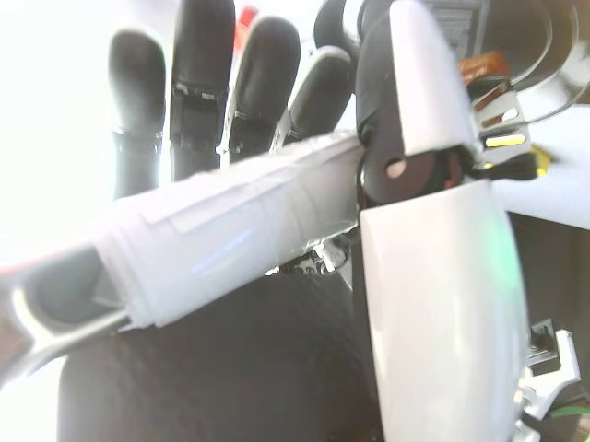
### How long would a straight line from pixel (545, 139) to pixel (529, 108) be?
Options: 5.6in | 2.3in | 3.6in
3.6in

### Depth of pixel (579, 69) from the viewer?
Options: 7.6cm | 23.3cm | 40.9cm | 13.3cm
13.3cm

